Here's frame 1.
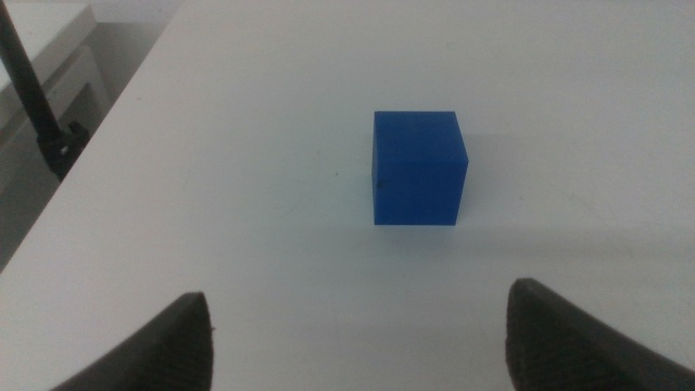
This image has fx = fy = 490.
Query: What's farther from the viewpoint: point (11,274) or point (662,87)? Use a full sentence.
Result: Of the pair point (11,274) and point (662,87), the one farther out is point (662,87).
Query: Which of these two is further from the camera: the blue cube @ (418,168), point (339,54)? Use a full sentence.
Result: Comparing how far the blue cube @ (418,168) and point (339,54) are from the camera, the farther is point (339,54).
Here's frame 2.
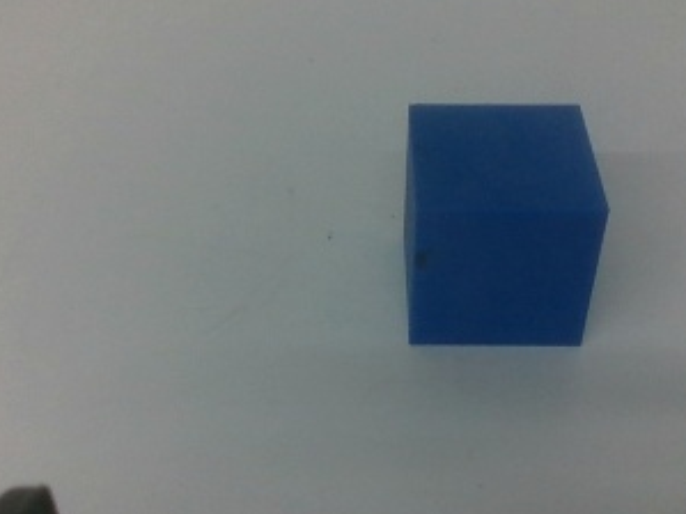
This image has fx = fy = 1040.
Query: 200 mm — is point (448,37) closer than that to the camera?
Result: No
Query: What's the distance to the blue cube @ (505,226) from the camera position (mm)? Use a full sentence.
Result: The blue cube @ (505,226) has a depth from the camera of 256 mm.
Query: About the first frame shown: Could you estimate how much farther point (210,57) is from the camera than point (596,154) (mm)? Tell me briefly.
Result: Depth-wise, point (210,57) exceeds point (596,154) by 118 mm.
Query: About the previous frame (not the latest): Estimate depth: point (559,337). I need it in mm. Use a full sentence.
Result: Relative to the camera, point (559,337) sits at a depth of 93 mm.
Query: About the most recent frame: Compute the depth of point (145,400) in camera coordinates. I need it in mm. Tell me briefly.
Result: The range from the camera to point (145,400) is 276 mm.
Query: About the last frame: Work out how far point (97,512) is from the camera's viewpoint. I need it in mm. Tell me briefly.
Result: Measured from the camera, point (97,512) is 249 mm away.
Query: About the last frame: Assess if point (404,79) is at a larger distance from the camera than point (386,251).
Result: Yes
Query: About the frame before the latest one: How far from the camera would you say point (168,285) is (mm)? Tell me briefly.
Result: The camera is separated from point (168,285) by 260 mm.
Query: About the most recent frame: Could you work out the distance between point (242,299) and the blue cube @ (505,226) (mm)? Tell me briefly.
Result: Point (242,299) and the blue cube @ (505,226) are 88 mm apart.
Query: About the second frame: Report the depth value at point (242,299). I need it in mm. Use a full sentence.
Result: From where the picture was taken, point (242,299) is about 306 mm away.
